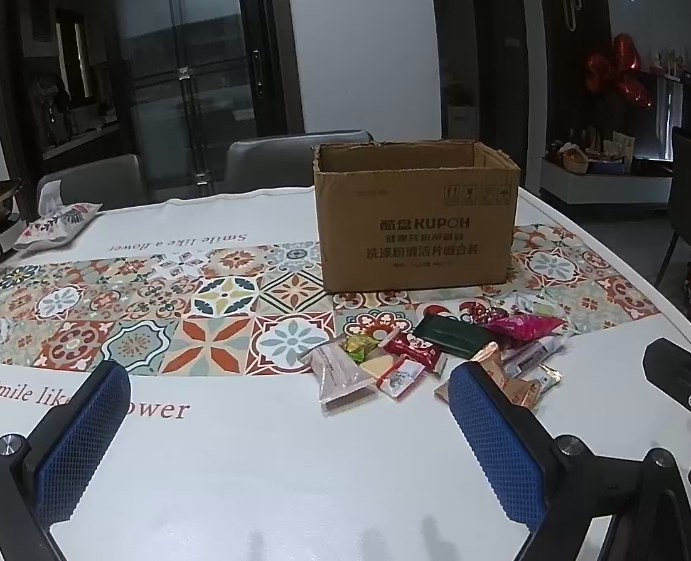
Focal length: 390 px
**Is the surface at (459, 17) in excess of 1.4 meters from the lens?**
Yes.

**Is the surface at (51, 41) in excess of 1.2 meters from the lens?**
Yes.

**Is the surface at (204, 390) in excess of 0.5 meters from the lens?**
No.

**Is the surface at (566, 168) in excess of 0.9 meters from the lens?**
Yes.

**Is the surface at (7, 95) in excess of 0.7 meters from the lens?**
Yes.

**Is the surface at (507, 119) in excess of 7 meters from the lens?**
No.

